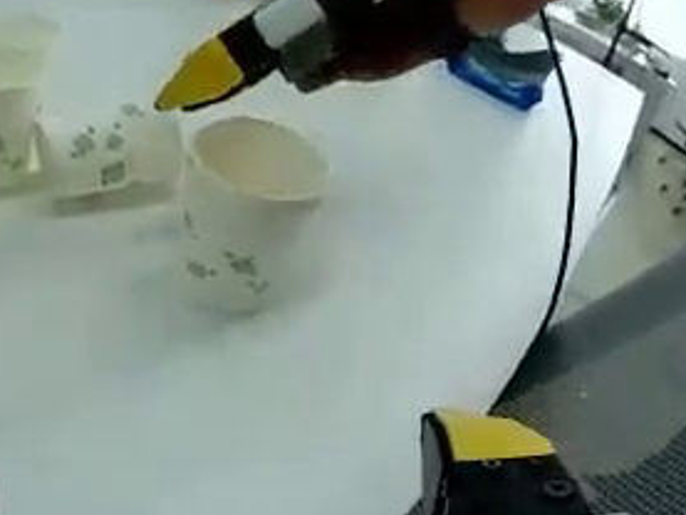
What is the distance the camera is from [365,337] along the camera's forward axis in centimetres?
31.4

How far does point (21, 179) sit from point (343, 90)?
1.337ft

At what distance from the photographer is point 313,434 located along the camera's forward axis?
0.826 feet

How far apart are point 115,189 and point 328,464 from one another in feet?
0.75

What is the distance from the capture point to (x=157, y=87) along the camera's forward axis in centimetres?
46.2

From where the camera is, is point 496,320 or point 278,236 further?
point 496,320

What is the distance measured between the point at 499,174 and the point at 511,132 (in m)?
0.16

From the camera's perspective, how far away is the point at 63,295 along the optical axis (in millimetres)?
251

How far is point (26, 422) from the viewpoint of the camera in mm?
194

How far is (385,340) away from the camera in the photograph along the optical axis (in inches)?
12.54

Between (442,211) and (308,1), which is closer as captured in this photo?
(308,1)

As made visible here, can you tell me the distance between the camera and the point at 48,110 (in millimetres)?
373

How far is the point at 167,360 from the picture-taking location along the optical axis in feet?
0.82

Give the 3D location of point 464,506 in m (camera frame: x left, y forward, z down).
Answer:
(-0.023, 0.082, 0.043)

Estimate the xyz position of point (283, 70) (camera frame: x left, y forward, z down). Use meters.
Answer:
(0.031, 0.281, -0.105)

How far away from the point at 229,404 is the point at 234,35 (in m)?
0.19

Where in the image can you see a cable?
(570,201)
